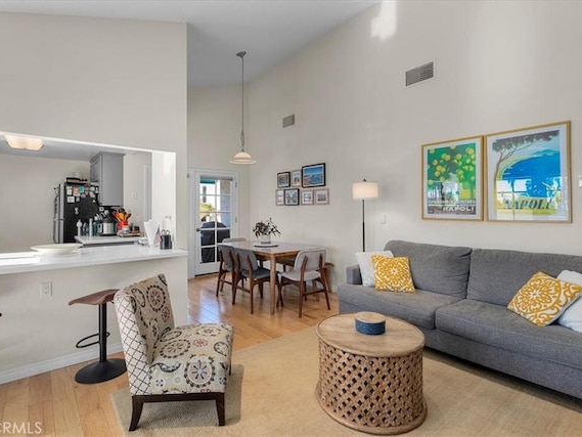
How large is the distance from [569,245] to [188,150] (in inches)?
213

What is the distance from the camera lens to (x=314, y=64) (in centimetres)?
504

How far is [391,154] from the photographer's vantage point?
4.06 m

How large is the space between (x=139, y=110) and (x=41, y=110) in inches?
30.1

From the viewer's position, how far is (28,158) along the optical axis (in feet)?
18.3

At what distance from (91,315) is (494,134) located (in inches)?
161

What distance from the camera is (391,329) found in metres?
2.09

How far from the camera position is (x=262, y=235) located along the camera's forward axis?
4.66 meters

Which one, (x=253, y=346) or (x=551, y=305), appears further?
(x=253, y=346)

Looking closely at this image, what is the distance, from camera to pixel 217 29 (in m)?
3.93

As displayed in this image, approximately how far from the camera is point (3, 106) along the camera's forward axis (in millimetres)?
2267

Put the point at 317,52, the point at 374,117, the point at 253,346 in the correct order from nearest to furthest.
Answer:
1. the point at 253,346
2. the point at 374,117
3. the point at 317,52

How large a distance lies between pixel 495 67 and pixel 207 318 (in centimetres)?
401

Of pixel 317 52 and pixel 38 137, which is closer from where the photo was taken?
pixel 38 137

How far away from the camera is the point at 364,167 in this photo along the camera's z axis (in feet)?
14.4

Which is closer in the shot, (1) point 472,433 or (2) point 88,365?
(1) point 472,433

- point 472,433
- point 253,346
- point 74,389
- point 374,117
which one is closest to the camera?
point 472,433

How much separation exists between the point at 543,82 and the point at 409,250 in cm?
192

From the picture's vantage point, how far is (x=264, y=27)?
13.7 feet

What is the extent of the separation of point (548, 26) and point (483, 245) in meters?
2.03

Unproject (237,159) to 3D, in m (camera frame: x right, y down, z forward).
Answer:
(-0.83, -0.91, 4.84)

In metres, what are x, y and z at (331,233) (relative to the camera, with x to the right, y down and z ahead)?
(0.61, 0.23, 4.85)

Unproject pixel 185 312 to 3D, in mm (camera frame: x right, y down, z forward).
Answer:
(-1085, 966, 3199)
